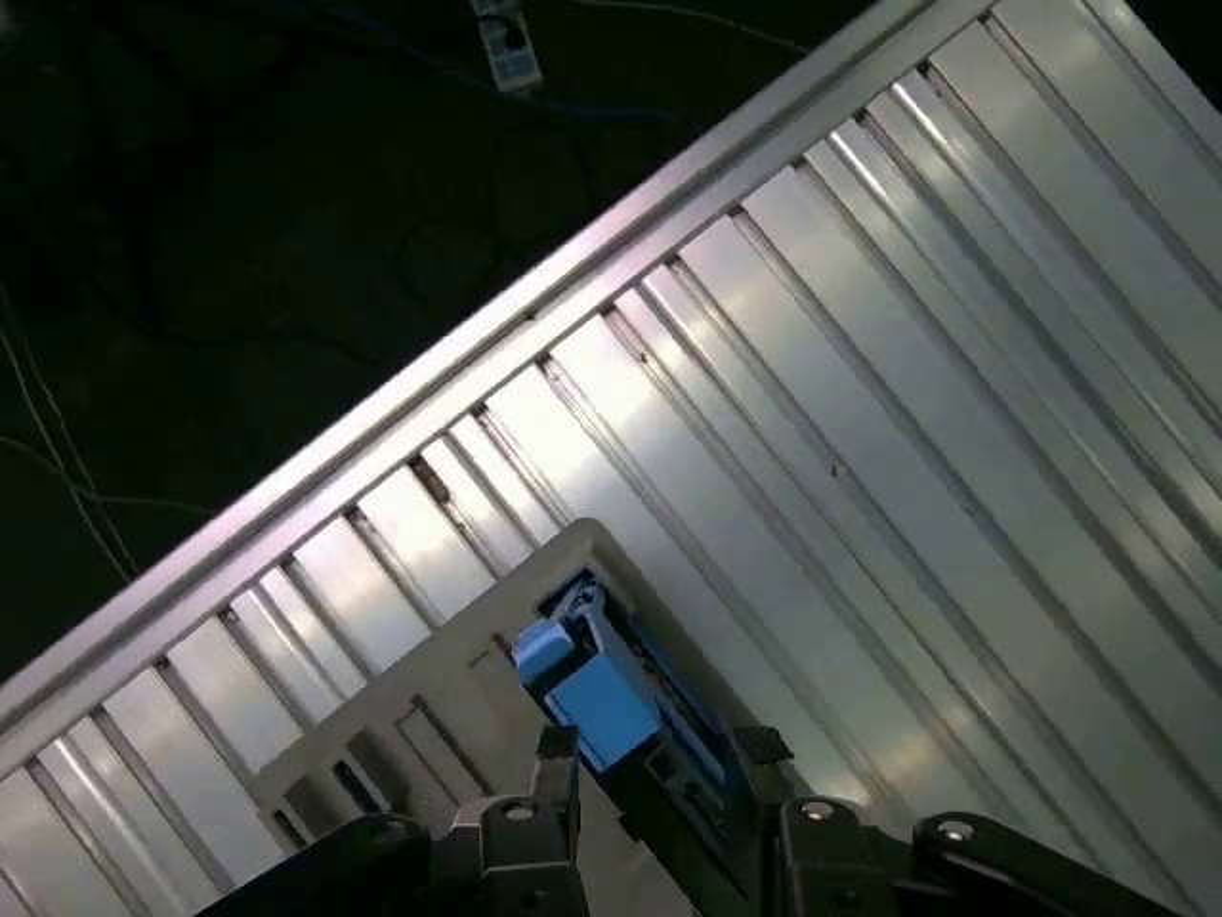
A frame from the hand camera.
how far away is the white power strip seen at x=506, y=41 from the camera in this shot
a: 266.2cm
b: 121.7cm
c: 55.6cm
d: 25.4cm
b
